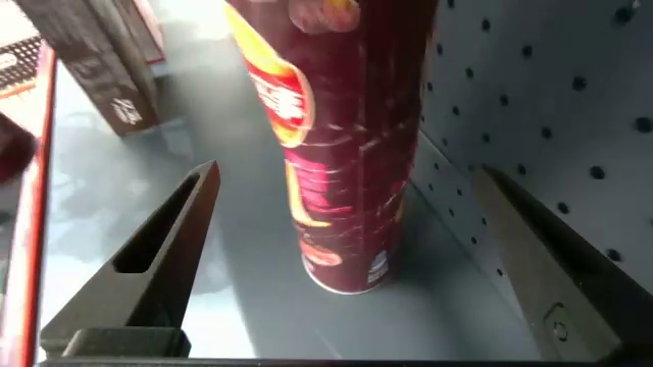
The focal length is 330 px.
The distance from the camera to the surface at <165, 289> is 8.0 centimetres.
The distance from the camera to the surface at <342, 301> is 23.2 centimetres.
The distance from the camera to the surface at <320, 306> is 23.1 centimetres.
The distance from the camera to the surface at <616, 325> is 6.3 centimetres.
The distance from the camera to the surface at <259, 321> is 22.6 centimetres.
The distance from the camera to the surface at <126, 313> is 6.7 centimetres.
